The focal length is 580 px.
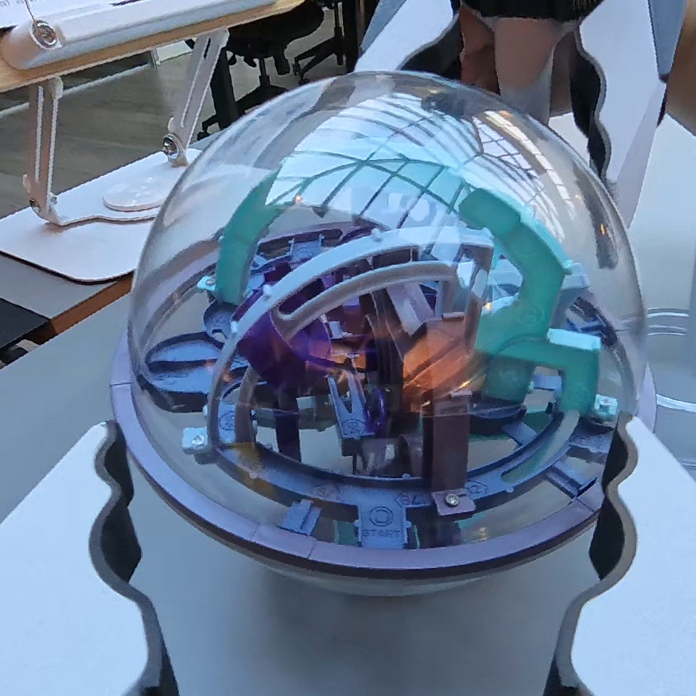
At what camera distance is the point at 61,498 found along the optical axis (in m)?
0.099

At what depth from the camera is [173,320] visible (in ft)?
0.479

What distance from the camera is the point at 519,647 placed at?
0.183m

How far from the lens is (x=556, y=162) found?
156mm

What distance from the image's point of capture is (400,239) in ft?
0.433

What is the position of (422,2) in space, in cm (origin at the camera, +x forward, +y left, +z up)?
(26.9, -3.2, 13.5)

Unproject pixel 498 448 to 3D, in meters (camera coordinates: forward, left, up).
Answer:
(0.127, -0.034, -0.024)

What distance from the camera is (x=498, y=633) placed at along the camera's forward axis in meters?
0.188

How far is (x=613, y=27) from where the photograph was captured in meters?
0.238

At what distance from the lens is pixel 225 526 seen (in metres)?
0.123

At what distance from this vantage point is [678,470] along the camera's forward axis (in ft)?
0.334

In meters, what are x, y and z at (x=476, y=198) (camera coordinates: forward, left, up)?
(0.139, -0.029, 0.031)
